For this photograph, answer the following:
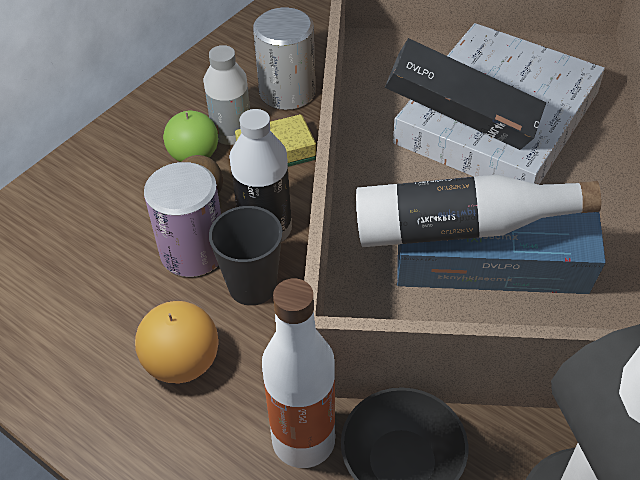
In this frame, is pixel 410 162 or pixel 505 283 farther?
pixel 410 162

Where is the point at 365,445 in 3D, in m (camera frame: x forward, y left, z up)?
(0.806, -0.042, -0.191)

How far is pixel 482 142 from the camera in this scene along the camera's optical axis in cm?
100.9

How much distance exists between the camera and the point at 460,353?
30.46 inches

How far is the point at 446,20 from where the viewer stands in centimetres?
120.1

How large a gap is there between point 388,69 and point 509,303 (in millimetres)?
401

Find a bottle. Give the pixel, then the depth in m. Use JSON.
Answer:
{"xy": [299, 380], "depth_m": 0.690}

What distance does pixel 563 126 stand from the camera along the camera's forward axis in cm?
102.3

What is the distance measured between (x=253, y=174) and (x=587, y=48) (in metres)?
0.56

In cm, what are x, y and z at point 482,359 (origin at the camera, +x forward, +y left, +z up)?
(77.9, -14.6, -10.7)

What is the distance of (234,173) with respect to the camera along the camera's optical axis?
90.1cm

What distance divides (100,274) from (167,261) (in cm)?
8.0

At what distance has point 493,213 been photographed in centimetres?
82.1

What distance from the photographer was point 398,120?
103.7 cm

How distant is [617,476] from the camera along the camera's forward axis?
0.57 metres

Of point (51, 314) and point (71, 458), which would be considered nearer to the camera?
point (71, 458)

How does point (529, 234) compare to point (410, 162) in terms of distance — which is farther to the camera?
point (410, 162)

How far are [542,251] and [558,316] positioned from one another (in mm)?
79
